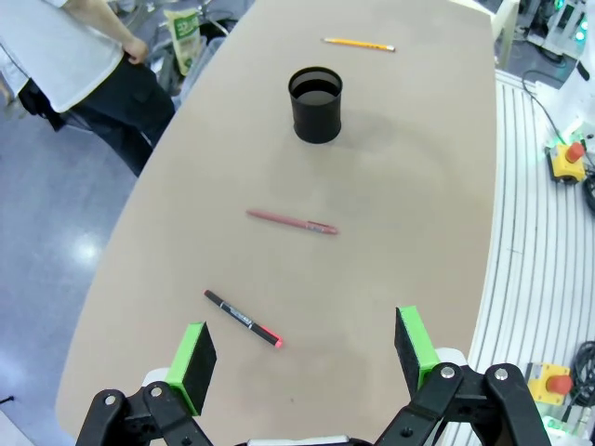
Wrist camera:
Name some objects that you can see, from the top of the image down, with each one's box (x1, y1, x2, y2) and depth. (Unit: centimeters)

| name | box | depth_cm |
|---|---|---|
| black cup | [288, 67, 343, 144] | 53.6 |
| pink pen | [246, 210, 338, 235] | 50.0 |
| black marker | [204, 290, 283, 348] | 44.8 |

